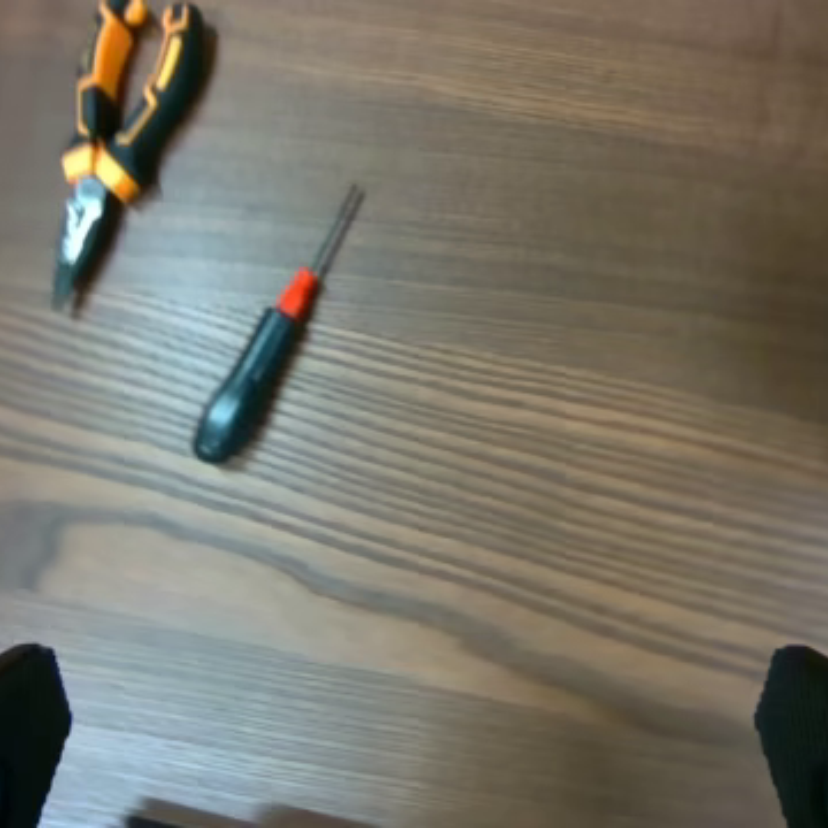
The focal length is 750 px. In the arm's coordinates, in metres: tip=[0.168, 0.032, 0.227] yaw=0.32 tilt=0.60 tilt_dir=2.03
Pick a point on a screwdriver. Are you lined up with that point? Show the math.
Screwdriver: at (231, 417)
Going straight down, the gripper lands at: (467, 566)
Offset right in the image ≈ -0.104 m
Offset up in the image ≈ 0.065 m
Image right, in the arm's axes = (cos(yaw), sin(yaw)) = (cos(0.32), sin(0.32)) = (0.949, 0.315)
Image up, in the arm's axes = (-sin(yaw), cos(yaw)) = (-0.315, 0.949)
Move = offset right · image right + offset up · image up = -0.104 · (0.949, 0.315) + 0.065 · (-0.315, 0.949) = (-0.119, 0.029) m
Goal = tip + move = (0.168, 0.032) + (-0.119, 0.029) = (0.049, 0.061) m
Distance to move = √((-0.119)² + 0.029²) = 0.122 m
Lined up (within 0.02 m)? 0.122 ≥ 0.02, so no
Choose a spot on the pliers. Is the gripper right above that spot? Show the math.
Pliers: at (109, 159)
Going straight down, the gripper lands at: (467, 566)
Offset right in the image ≈ -0.168 m
Offset up in the image ≈ 0.188 m
Image right, in the arm's axes = (cos(yaw), sin(yaw)) = (cos(0.32), sin(0.32)) = (0.949, 0.315)
Image up, in the arm's axes = (-sin(yaw), cos(yaw)) = (-0.315, 0.949)
Move = offset right · image right + offset up · image up = -0.168 · (0.949, 0.315) + 0.188 · (-0.315, 0.949) = (-0.219, 0.125) m
Goal = tip + move = (0.168, 0.032) + (-0.219, 0.125) = (-0.051, 0.157) m
Distance to move = √((-0.219)² + 0.125²) = 0.252 m
Lined up (within 0.02 m)? 0.252 ≥ 0.02, so no
